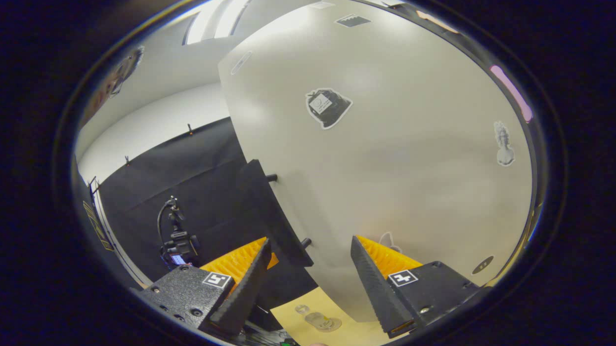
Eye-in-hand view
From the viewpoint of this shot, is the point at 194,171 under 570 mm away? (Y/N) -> N
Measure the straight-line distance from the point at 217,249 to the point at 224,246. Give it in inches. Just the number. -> 3
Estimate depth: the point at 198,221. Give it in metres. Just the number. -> 0.89
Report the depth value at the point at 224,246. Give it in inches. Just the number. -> 33
